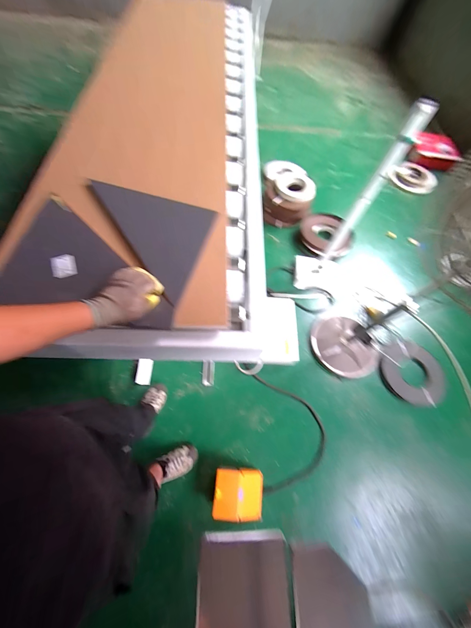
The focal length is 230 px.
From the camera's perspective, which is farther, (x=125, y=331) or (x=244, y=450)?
(x=244, y=450)

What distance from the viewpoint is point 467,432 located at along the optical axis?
1284 mm

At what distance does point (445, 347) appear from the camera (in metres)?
1.43

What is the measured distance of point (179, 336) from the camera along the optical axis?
57.5cm

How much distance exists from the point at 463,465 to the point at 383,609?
77.5 cm

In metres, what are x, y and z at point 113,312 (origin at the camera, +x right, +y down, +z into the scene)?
(-0.252, -0.004, 0.481)

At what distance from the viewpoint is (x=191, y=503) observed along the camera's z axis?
1185 millimetres

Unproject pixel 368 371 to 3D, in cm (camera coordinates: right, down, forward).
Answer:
(82.4, 35.8, 143.8)

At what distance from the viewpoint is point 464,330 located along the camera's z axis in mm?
1733

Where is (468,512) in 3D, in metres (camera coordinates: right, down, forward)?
(1.117, 0.952, 1.111)

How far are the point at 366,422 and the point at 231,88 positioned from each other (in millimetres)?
1884

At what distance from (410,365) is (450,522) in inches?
30.49

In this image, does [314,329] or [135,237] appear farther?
[314,329]

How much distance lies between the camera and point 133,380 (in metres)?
1.31

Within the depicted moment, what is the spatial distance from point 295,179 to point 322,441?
1857 millimetres

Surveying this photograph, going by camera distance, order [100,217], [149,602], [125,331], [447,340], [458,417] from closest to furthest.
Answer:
[125,331], [100,217], [149,602], [458,417], [447,340]

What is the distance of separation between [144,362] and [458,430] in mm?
1808

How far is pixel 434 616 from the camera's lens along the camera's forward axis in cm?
97.2

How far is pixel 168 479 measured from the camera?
111.8 cm

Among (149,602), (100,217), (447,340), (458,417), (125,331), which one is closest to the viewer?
(125,331)

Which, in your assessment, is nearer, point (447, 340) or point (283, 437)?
point (283, 437)

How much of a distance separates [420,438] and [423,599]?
25.92 inches

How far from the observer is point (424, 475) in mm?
1222
